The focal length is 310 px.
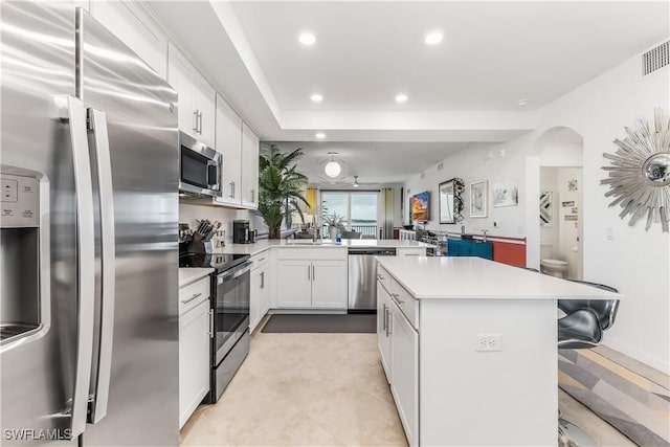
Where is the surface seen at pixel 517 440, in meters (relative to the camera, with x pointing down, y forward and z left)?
(1.01, 1.42, -0.85)

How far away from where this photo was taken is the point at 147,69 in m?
1.11

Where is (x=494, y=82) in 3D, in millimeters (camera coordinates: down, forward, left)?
(-1453, 3152, -1642)

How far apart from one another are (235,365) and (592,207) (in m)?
3.67

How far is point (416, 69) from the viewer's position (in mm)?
2895

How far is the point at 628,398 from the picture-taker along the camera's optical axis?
6.86 feet

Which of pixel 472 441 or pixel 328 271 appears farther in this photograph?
pixel 328 271

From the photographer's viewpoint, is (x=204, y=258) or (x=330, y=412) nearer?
(x=330, y=412)

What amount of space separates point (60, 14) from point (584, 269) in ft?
13.8

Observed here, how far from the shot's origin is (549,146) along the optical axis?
4.66 metres

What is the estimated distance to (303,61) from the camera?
9.08ft

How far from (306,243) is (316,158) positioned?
326 cm

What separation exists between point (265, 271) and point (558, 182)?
5390 millimetres

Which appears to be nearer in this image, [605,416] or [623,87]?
[605,416]

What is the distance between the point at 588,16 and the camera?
7.02ft

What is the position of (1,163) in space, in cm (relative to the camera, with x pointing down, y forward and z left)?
(-12, 61, 66)

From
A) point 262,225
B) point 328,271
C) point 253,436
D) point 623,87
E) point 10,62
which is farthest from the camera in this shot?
point 262,225

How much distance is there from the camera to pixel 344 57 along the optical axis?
106 inches

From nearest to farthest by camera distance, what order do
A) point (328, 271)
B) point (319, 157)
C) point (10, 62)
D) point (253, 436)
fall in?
point (10, 62) < point (253, 436) < point (328, 271) < point (319, 157)

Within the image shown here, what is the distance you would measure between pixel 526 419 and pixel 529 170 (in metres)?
3.64

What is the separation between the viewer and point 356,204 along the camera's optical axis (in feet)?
37.9

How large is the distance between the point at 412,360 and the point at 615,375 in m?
2.11

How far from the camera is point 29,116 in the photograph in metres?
0.66
